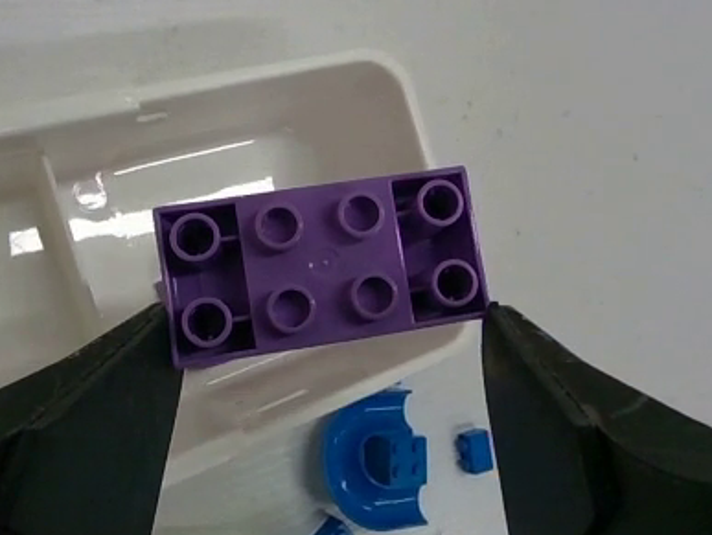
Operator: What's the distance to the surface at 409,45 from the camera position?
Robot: 29.8 centimetres
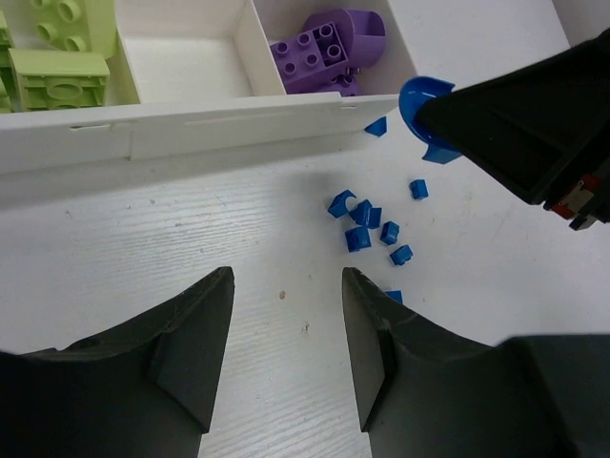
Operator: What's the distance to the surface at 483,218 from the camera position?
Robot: 36.2 centimetres
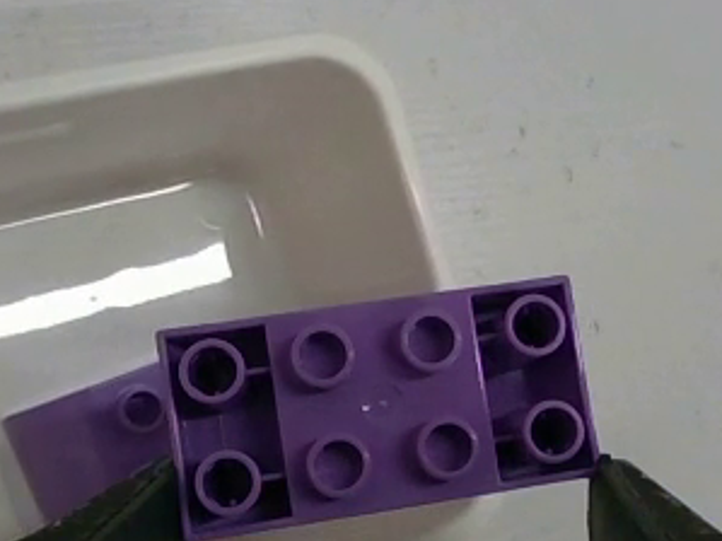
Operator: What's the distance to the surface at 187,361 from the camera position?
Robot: 13.8 centimetres
